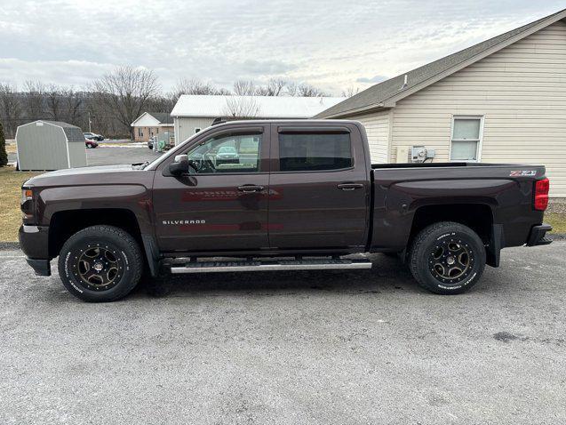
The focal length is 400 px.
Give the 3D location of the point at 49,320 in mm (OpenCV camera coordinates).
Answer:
(-2300, 1063, 3934)

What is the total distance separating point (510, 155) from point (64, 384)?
38.2 ft

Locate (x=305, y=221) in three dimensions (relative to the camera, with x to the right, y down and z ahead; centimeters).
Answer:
(24, 10, 434)

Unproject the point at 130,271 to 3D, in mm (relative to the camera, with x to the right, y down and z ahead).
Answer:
(-1629, 630, 4260)

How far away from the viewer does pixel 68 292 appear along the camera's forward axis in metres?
4.60

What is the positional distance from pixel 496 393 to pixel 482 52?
9909 millimetres

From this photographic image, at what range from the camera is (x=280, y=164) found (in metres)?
4.32

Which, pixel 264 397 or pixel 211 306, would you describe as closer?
pixel 264 397

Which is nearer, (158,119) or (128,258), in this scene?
(128,258)

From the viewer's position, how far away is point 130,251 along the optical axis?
13.9ft

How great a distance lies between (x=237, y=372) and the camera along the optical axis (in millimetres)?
3030

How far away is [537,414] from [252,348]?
6.73 feet

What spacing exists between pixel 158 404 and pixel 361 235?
105 inches

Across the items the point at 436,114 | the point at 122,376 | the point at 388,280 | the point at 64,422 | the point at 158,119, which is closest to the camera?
the point at 64,422

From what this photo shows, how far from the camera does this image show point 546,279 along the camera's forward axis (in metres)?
5.04

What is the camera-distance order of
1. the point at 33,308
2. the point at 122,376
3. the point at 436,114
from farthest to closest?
1. the point at 436,114
2. the point at 33,308
3. the point at 122,376

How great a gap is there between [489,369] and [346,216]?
194 centimetres

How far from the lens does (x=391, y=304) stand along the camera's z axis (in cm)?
430

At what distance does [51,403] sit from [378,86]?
17.6 m

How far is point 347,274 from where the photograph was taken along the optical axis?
532cm

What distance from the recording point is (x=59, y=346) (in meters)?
3.43

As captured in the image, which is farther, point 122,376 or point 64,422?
point 122,376

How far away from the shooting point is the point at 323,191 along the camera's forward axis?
4277 millimetres
